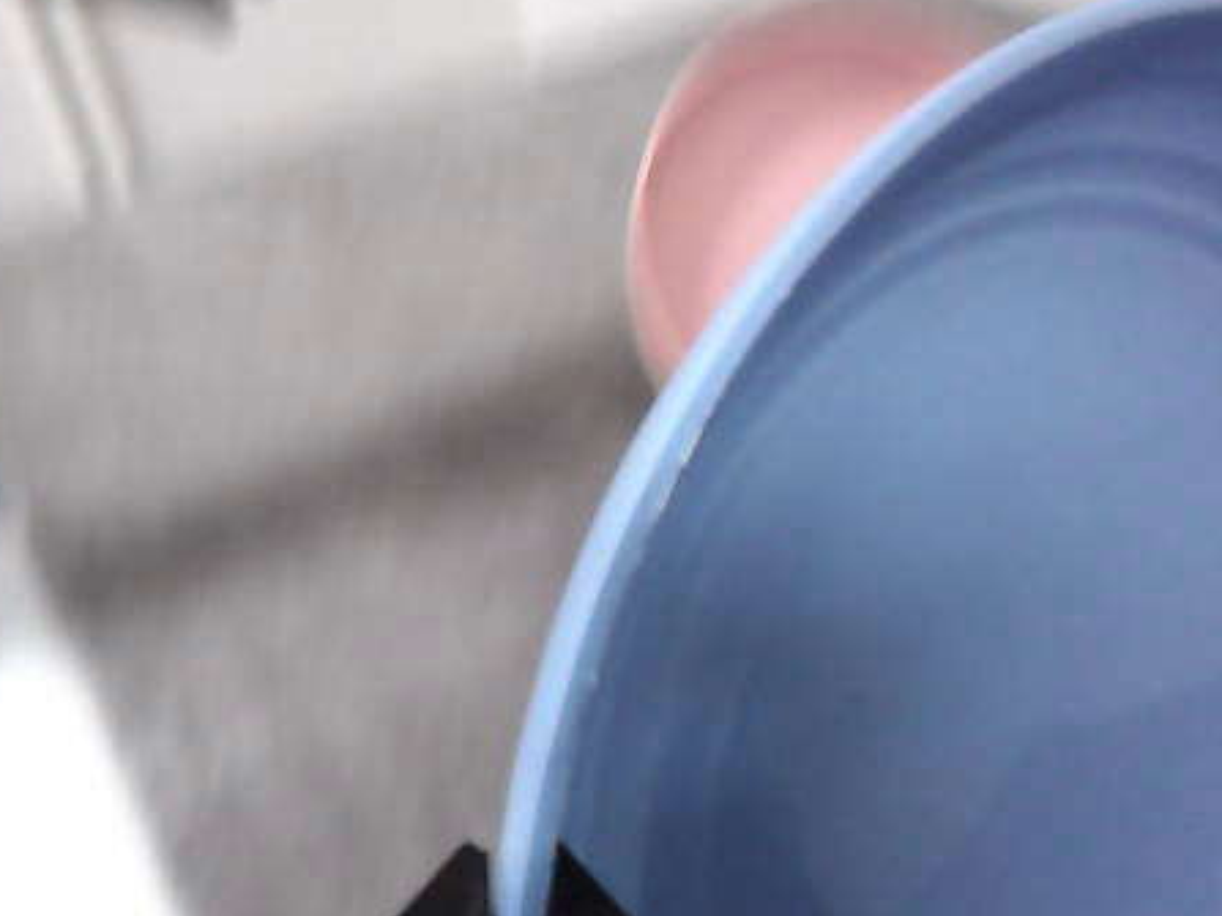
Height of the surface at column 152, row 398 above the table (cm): 0
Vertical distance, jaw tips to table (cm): 23
